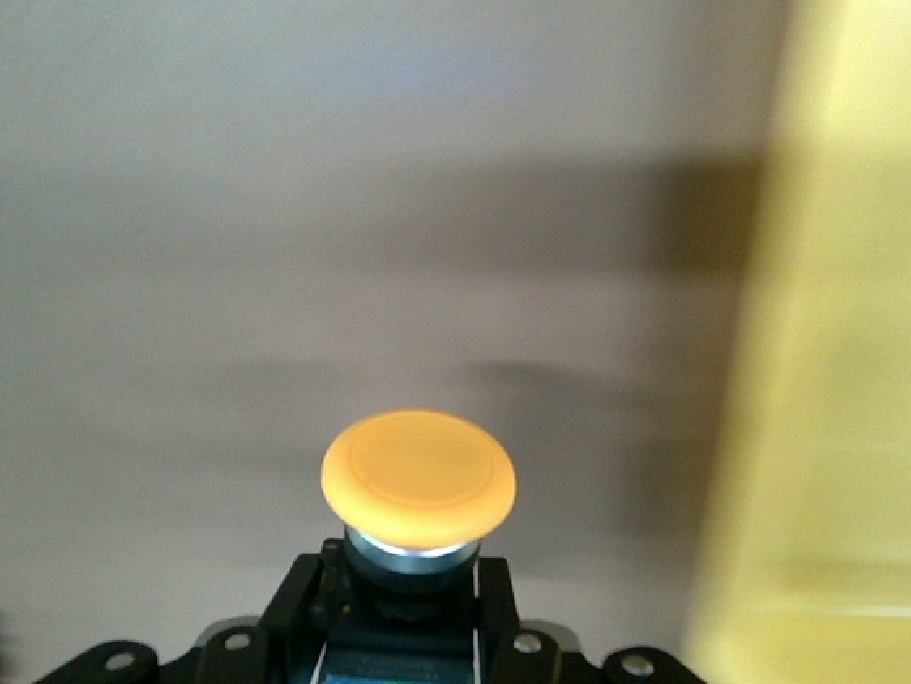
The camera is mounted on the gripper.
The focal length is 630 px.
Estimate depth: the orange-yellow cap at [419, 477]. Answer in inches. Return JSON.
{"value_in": 5.0}
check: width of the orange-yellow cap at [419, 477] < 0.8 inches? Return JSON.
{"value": false}
